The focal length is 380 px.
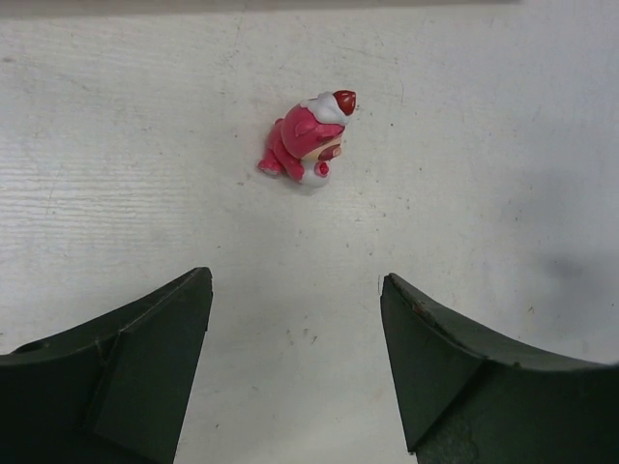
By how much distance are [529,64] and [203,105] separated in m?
0.333

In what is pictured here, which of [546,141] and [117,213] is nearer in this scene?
[117,213]

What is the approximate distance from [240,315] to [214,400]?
4.9 centimetres

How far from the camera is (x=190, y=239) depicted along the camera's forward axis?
0.694 ft

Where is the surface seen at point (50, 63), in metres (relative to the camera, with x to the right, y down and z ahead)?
(-0.126, -0.085, 0.185)

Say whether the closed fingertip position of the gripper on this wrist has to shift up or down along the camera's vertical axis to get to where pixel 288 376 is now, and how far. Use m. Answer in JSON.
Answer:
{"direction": "down", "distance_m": 0.070}

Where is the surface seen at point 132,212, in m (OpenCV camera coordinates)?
(-0.092, -0.013, 0.199)

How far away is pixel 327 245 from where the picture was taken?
9.93 inches

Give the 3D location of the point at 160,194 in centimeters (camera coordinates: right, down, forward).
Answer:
(-8.0, -2.3, 20.5)

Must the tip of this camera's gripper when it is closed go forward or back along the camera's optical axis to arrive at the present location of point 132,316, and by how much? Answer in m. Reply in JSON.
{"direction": "back", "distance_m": 0.055}

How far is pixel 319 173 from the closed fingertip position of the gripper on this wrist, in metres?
0.092

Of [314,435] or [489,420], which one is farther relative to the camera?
[314,435]

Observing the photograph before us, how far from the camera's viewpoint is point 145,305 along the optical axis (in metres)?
0.102

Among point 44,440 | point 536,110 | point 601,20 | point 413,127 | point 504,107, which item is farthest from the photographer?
point 601,20

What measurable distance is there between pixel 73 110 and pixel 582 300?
1.548 feet

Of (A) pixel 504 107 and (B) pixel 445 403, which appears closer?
(B) pixel 445 403

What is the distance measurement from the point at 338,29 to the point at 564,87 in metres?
0.286

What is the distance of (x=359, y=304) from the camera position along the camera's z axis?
0.859ft

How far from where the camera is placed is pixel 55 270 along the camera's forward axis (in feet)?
0.595

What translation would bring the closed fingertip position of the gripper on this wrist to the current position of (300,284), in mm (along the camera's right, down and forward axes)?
(1, 13, 92)

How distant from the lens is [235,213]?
22.5 centimetres

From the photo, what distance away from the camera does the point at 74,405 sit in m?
0.063

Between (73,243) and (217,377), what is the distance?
4.09 inches

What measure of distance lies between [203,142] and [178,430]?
0.154m

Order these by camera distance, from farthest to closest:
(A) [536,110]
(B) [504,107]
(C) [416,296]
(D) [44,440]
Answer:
(A) [536,110]
(B) [504,107]
(C) [416,296]
(D) [44,440]

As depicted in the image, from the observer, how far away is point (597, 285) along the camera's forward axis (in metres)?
0.408

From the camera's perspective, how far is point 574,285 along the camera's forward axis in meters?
0.387
